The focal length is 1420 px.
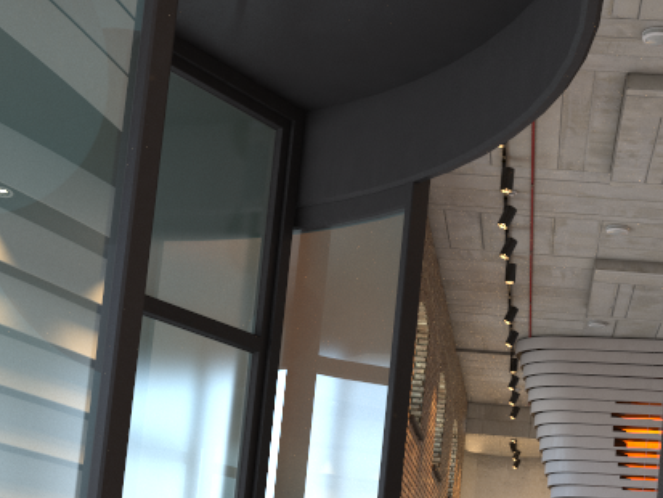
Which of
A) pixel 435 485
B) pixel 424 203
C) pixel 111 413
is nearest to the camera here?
pixel 111 413

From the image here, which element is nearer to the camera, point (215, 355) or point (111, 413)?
point (111, 413)

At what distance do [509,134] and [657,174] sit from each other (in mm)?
10722

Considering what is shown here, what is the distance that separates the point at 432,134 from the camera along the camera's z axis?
375cm

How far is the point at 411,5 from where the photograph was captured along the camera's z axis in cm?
347

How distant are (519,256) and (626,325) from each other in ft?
11.1

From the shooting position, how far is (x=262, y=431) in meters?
3.90

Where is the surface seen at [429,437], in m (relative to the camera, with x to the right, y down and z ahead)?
(1.28, 2.46, 18.59)

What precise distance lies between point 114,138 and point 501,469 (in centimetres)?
3252

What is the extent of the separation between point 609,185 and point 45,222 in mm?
13574

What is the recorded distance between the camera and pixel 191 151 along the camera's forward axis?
3.84 meters

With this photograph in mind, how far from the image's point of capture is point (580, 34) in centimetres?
287

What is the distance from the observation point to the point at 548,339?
21.1 meters

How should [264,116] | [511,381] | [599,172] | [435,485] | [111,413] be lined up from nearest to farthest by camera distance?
[111,413], [264,116], [599,172], [435,485], [511,381]

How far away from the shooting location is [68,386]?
1.41 m

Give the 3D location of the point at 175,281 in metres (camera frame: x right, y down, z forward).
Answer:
(-0.40, 0.09, 3.75)

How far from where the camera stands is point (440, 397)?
21.2 meters

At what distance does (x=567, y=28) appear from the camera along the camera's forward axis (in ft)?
9.92

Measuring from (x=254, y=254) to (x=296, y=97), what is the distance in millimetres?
454

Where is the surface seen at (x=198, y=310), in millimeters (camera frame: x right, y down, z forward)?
(-350, 165, 3800)

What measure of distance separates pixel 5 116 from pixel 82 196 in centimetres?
10

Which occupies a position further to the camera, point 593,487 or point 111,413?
point 593,487

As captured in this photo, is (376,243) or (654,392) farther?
(654,392)
